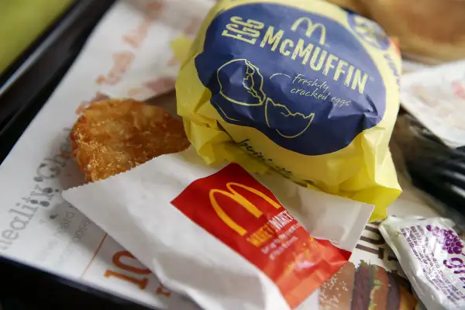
From the camera, how far is the point at (163,54), in inches? Use a full sentence.
Answer:
In this image, the depth of the point at (163,54) is roughly 18.1 inches.
Of the point at (227,264) and the fried hash brown patty, which lies nearer to the camera? Use a full sentence.
Answer:
Depth-wise, of the point at (227,264) and the fried hash brown patty, the nearer is the point at (227,264).
What distance separates the fried hash brown patty at (122,136) from the point at (12,229), in inches? Use a full sentence.
Answer:
The point at (12,229) lies at a distance from the fried hash brown patty at (122,136) of about 3.0 inches.
Does the point at (313,56) sit beyond the 9.2 inches mark from the camera? (Y/N)
Answer:
Y.
Could you estimate how far the point at (12,229) is from the camera, in inches? Use a full sentence.
Answer:
The scene depth at the point at (12,229) is 13.7 inches.
